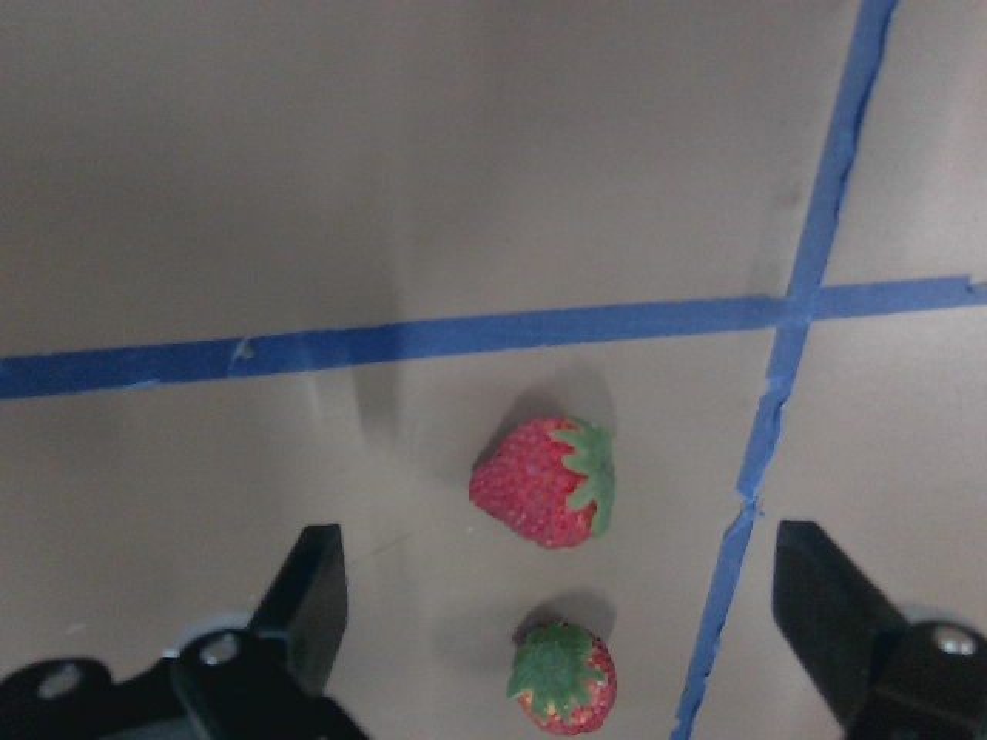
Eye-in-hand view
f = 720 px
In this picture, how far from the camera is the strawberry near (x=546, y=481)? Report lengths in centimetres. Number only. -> 16.2
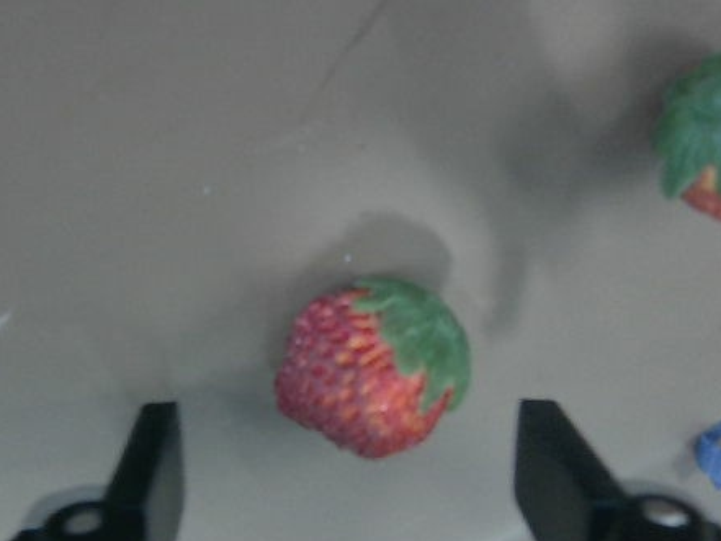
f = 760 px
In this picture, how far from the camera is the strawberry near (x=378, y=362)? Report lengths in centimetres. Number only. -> 12.9
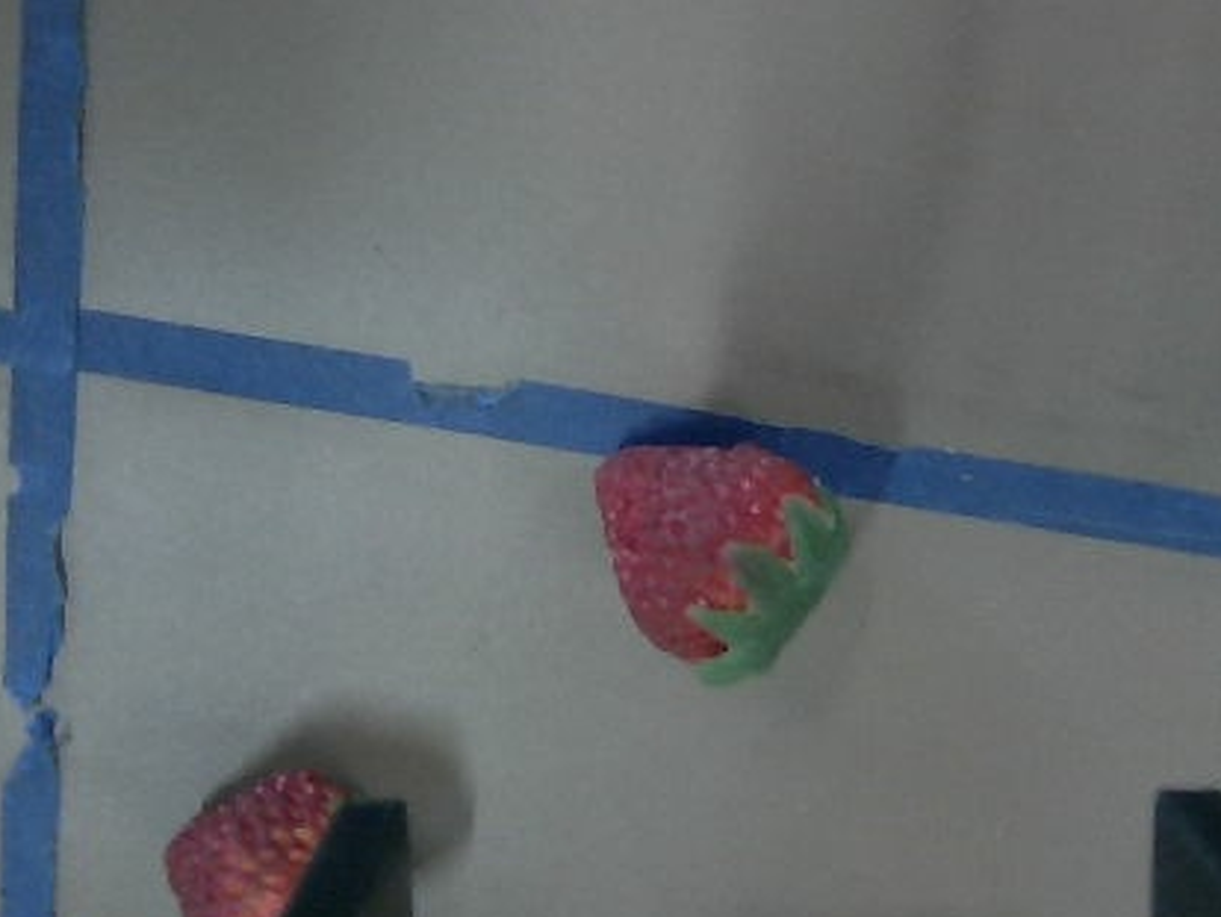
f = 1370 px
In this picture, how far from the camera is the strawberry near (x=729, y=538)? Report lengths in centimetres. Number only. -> 17.7
